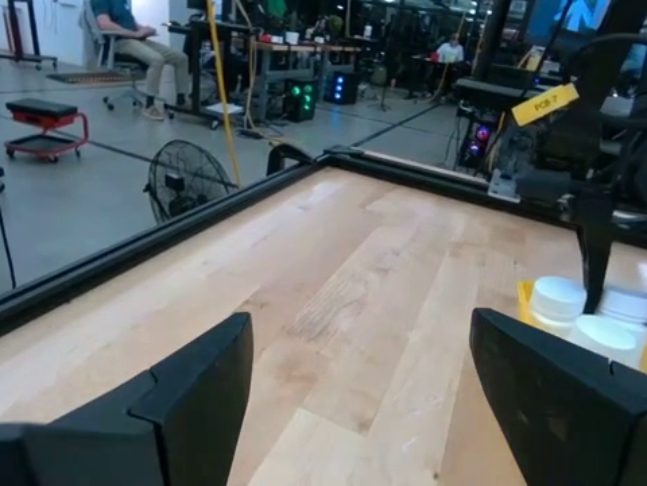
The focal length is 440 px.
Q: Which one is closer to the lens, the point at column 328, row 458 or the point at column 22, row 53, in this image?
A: point at column 328, row 458
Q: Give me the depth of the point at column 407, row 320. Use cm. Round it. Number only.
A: 40
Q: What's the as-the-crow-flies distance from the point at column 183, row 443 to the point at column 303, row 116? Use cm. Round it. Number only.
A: 458
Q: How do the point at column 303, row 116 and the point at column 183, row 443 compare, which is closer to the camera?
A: point at column 183, row 443
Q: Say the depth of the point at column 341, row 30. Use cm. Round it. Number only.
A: 459
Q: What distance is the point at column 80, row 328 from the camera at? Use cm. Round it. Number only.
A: 32
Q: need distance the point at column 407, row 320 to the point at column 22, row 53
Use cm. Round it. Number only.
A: 560
